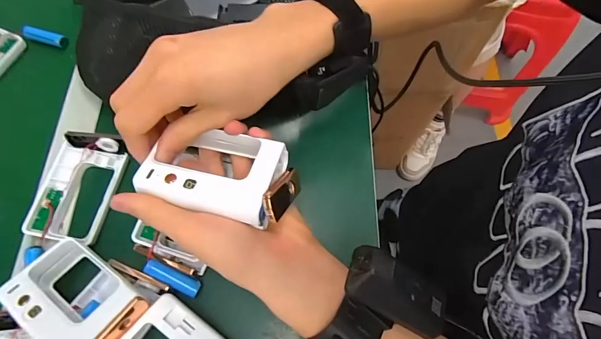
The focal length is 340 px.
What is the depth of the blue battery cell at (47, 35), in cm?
40.6
